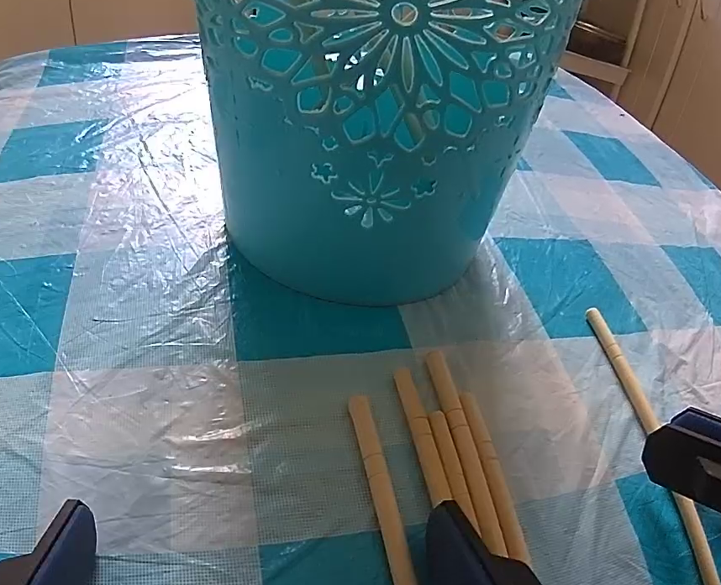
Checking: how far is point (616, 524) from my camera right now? 13.1 centimeters.
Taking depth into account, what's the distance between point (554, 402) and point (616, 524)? 4.5 centimeters.
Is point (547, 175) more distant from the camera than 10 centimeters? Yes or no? Yes.
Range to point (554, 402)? 16.0 centimeters.
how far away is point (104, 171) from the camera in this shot 20.8 centimeters.
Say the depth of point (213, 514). 11.4 centimeters.
